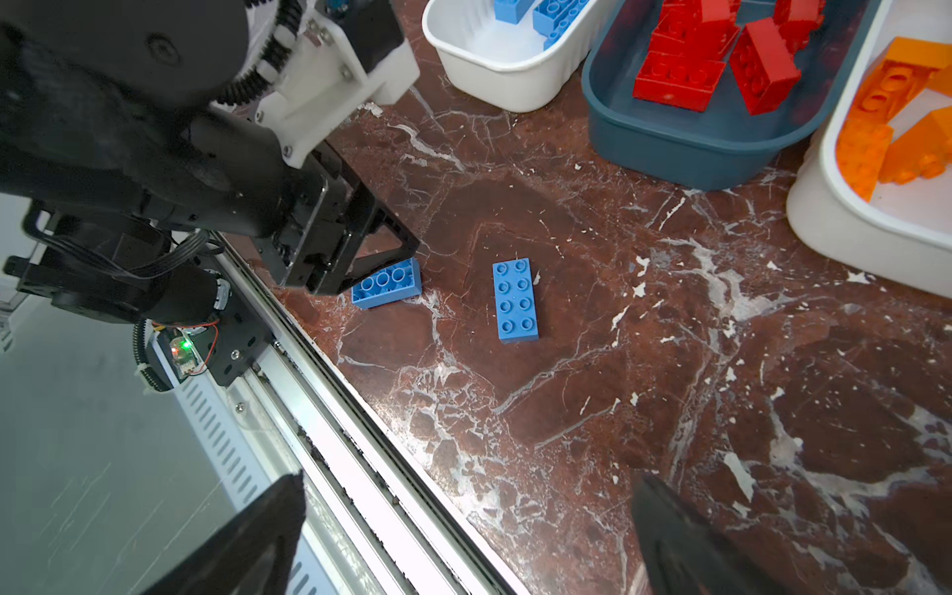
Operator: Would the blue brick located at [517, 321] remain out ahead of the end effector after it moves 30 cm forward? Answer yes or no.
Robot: No
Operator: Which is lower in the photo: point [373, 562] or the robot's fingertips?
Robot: Point [373, 562] is lower in the photo.
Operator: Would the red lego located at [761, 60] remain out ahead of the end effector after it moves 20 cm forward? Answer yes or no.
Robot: Yes
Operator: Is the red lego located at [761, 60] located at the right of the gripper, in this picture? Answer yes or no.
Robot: Yes
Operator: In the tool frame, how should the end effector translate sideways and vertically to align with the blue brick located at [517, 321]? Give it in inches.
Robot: Move 1.8 in right and 2.0 in down.
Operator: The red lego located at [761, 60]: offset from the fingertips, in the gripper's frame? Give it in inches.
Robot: It's 9.6 in right, 5.0 in up and 10.1 in forward.
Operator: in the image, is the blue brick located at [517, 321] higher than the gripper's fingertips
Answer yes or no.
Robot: Yes.
